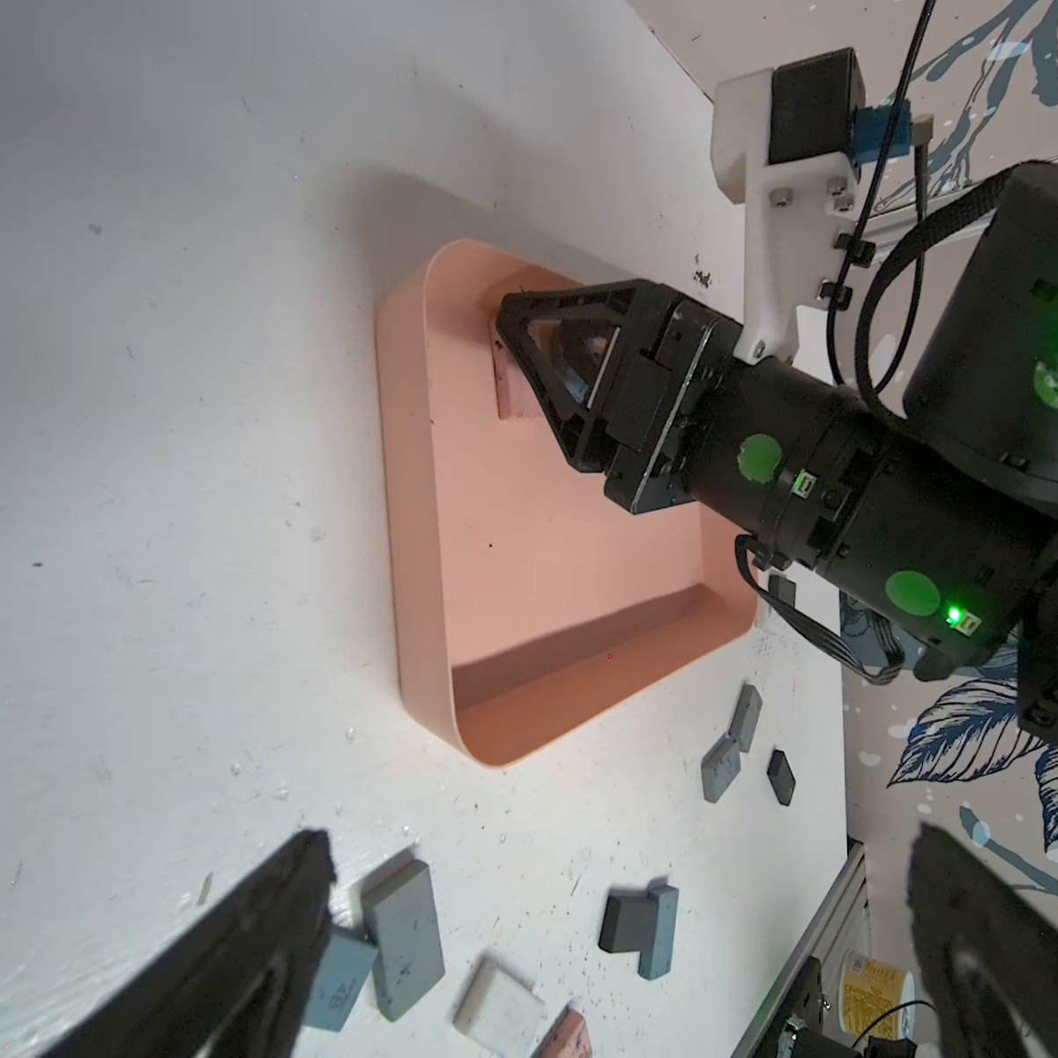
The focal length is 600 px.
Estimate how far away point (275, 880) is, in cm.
8.1
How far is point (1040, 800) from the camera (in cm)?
65.0
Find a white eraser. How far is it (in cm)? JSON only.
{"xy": [499, 1016], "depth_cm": 26.1}
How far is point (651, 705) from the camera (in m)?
0.39
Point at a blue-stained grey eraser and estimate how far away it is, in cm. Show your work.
Position in the image: (399, 909)
Edge pixels: (393, 873), (414, 1002)
Size in pixels = √((414 − 393)² + (1002 − 873)²) = 131 px
Real size ≈ 4.7 cm
Depth = focal length × real size / size in pixels = 600 × 4.7 / 131 = 21.5 cm
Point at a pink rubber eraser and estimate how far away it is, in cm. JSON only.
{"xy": [569, 1023], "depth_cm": 30.4}
